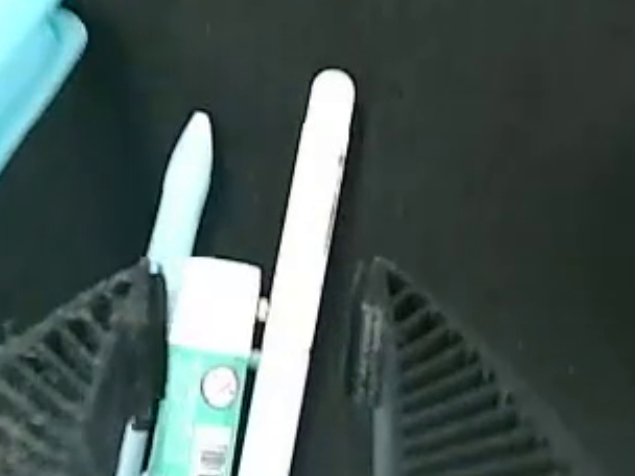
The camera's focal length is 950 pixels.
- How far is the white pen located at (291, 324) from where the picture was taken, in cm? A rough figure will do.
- 23 centimetres
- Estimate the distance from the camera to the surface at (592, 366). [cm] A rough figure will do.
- 24 centimetres
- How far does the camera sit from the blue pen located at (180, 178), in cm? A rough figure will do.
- 23 centimetres
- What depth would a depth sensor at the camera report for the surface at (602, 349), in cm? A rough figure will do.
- 24 centimetres
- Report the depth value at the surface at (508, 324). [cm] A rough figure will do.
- 24 centimetres
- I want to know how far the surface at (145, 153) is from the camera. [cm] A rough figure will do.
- 24 centimetres
